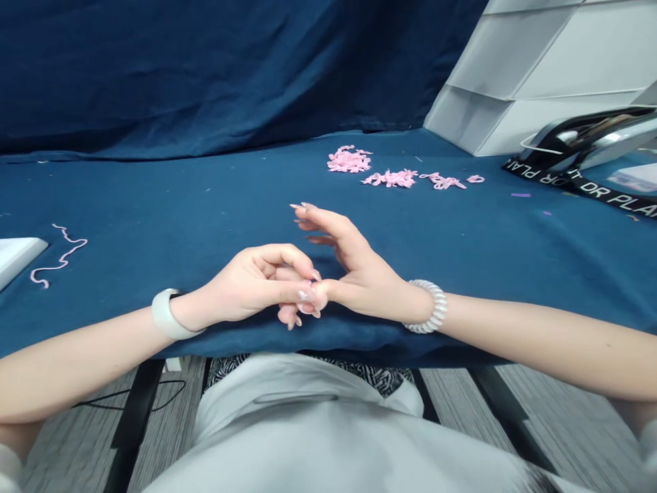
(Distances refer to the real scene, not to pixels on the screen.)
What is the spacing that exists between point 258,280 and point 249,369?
28.7cm

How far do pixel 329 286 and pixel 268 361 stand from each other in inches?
10.99

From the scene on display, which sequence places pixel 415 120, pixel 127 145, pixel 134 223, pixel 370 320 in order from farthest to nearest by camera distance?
pixel 415 120, pixel 127 145, pixel 134 223, pixel 370 320

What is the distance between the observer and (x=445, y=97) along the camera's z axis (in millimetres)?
598

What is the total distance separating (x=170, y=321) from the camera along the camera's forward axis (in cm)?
15.5

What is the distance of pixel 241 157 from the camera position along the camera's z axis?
53.8 cm

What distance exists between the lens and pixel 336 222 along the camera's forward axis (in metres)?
0.156

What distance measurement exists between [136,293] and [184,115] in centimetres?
56.4

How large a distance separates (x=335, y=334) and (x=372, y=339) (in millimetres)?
37

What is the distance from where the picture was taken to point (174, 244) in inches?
11.36

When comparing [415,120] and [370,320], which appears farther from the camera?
[415,120]

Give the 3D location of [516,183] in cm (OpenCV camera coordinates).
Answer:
(33.8, -15.5, 46.9)

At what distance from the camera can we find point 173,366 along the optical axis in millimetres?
698

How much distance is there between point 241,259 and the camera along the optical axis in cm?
16.9

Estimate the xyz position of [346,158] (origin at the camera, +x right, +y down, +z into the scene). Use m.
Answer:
(0.036, -0.263, 0.498)

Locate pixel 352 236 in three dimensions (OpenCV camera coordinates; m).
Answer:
(0.016, -0.010, 0.162)

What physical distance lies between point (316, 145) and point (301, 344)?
64.2 cm

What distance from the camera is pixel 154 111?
1.460 feet

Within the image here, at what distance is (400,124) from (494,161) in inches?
10.93

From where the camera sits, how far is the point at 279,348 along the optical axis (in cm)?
21.3

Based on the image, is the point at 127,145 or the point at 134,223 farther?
the point at 127,145

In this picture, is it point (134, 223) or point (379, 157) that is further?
point (379, 157)

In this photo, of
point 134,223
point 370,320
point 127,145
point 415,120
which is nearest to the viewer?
point 370,320
